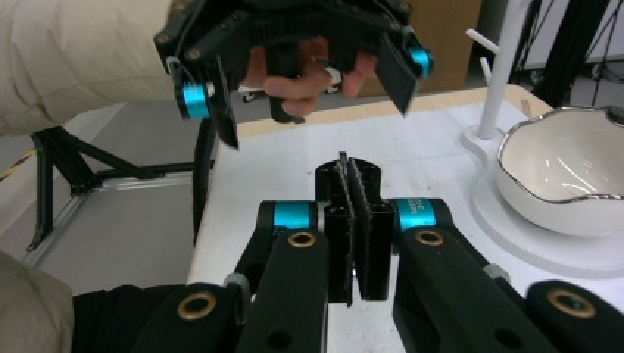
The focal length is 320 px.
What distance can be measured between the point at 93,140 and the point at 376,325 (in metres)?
2.594

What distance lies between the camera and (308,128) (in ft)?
1.851

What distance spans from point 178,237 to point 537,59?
1866mm

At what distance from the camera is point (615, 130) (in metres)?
0.295

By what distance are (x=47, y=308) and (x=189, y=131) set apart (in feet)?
6.381

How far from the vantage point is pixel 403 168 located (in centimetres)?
44.5

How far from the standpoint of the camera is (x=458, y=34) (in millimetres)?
1785

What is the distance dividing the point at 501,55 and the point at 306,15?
0.310m

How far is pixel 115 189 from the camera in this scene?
1.789m

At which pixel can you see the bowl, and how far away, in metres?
(567, 169), 0.337 metres

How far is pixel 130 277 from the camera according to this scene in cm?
129.6

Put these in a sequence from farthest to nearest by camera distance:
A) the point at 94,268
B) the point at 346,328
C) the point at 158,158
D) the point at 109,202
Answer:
the point at 158,158, the point at 109,202, the point at 94,268, the point at 346,328

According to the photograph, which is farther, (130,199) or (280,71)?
(130,199)

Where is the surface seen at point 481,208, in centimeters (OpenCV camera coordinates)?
(19.1, 3.6, 35.7)

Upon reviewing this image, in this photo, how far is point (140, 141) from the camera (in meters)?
2.156

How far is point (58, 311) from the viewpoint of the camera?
384 mm

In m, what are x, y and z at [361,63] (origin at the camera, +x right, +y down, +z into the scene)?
(0.032, -0.071, 0.203)

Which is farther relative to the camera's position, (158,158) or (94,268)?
(158,158)
